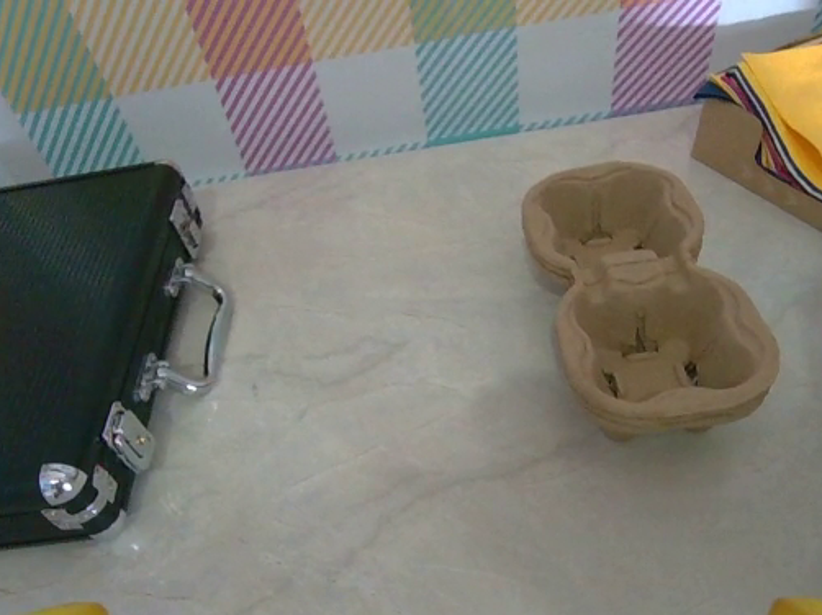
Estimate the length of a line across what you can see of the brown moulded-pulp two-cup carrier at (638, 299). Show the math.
Physical size ≈ 9.7 cm
Edges: (557, 323), (721, 275)
Apparent size = √((721 - 557)² + (323 - 275)²) = 171 px
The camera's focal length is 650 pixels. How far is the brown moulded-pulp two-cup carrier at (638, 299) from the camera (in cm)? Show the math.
Depth = focal length × physical size / apparent size = 650 × 9.7 / 171 = 36.9 cm
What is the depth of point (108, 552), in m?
0.362
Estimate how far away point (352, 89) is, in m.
0.565
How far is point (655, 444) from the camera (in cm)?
36.4
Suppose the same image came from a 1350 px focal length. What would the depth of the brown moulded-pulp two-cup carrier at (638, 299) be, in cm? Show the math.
Depth = focal length × physical size / apparent size = 1350 × 9.7 / 171 = 76.6 cm
